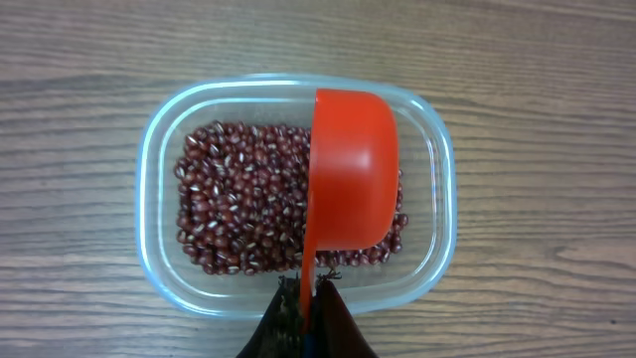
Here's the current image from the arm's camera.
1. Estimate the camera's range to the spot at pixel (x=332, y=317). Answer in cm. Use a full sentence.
Looking through the camera, the spot at pixel (x=332, y=317) is about 6.9 cm away.
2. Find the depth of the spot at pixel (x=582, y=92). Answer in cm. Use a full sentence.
The spot at pixel (x=582, y=92) appears at a camera distance of 27.5 cm.
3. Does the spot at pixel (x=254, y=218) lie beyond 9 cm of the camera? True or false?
true
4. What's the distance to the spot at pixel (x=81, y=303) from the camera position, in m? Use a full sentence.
Relative to the camera, the spot at pixel (x=81, y=303) sits at a depth of 0.203 m.
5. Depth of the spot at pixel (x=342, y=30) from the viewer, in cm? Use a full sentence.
The spot at pixel (x=342, y=30) appears at a camera distance of 24.3 cm.
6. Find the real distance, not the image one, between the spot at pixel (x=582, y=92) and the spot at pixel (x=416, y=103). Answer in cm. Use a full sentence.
The vector from the spot at pixel (x=582, y=92) to the spot at pixel (x=416, y=103) has a length of 21.0 cm.
